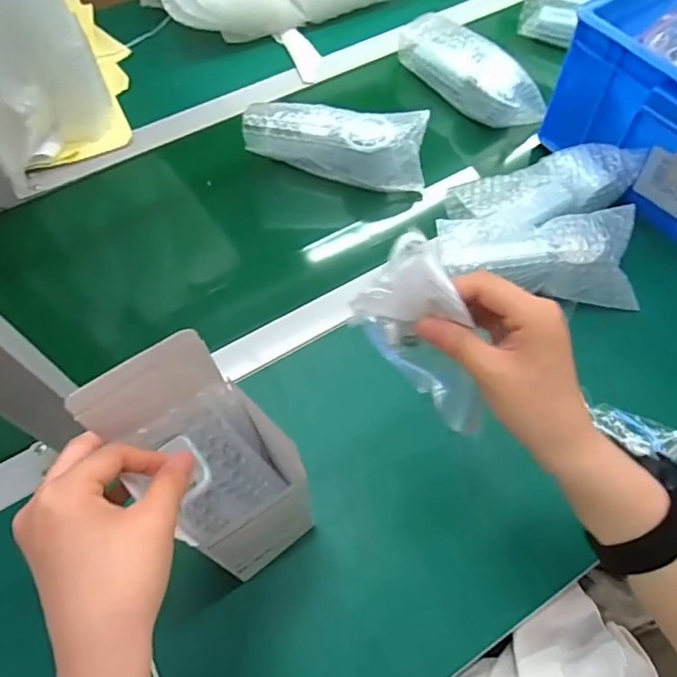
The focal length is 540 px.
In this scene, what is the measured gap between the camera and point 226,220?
95.2cm

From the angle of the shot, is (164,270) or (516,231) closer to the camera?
(516,231)

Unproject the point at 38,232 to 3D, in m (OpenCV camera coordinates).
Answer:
(-0.381, -0.135, 0.684)

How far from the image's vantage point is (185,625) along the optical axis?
1.351ft

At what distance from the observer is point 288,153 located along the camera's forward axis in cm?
62.2

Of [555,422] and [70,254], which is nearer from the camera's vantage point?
[555,422]

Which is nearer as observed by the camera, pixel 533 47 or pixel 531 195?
pixel 531 195

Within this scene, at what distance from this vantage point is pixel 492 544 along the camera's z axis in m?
0.437

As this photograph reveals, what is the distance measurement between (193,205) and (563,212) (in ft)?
2.015

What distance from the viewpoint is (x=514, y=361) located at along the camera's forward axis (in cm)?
27.7

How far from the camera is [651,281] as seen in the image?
610 mm

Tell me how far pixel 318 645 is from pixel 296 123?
49.7 centimetres

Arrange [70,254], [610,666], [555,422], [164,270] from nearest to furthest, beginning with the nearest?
[555,422], [610,666], [70,254], [164,270]

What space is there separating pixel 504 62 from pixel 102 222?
0.568 meters

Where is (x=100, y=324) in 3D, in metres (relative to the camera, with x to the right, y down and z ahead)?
(-0.374, -0.023, 0.850)

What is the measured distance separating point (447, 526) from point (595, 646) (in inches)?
5.74

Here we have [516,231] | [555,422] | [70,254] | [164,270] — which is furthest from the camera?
[164,270]

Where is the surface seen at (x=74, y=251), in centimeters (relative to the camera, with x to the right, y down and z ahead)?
(-35.8, -11.9, 73.1)

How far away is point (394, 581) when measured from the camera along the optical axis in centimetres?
44.4

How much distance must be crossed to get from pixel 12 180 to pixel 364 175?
0.401 meters

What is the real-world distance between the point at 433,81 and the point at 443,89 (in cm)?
2.0

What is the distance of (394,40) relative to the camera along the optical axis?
713 mm

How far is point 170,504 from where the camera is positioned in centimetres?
26.7
